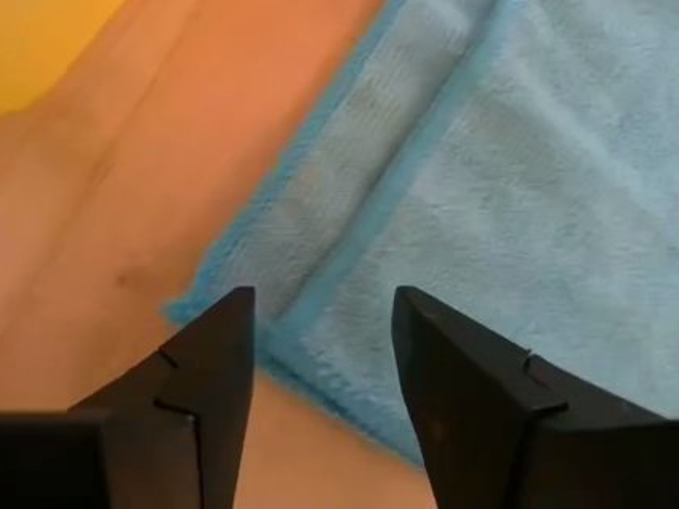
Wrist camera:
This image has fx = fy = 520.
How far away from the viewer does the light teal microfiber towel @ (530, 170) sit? 14.5 cm
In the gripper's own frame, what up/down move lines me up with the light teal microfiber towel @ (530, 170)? 2.1 cm up
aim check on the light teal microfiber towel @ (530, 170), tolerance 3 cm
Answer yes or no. no
